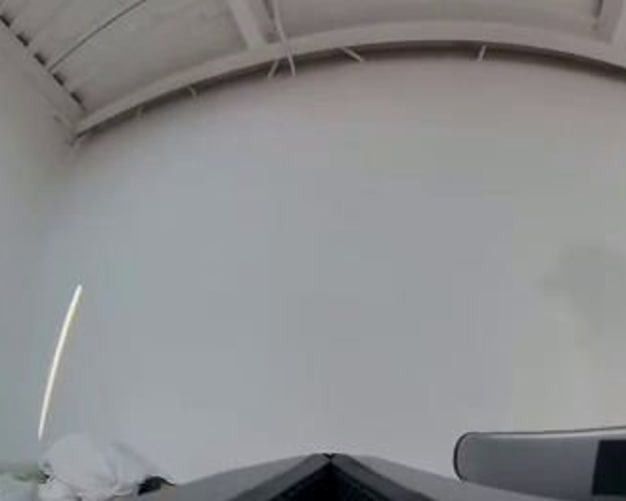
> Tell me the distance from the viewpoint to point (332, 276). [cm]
86.8 cm or so.
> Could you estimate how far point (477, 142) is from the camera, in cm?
Roughly 101.0 cm from the viewpoint.
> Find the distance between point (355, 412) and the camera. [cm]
Point (355, 412) sits about 63.5 cm away.
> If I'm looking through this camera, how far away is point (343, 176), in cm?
108.0 cm or so.
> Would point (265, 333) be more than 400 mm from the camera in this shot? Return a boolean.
True
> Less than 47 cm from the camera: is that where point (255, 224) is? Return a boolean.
False
